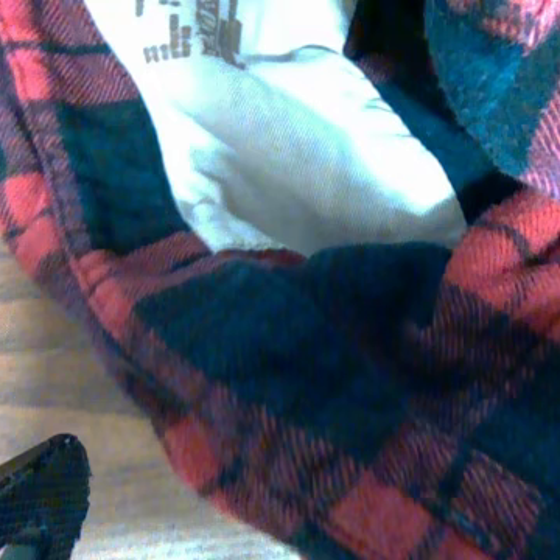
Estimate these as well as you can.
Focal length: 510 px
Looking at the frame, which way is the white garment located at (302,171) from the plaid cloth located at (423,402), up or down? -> up
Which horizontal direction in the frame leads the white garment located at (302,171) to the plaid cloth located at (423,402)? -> right
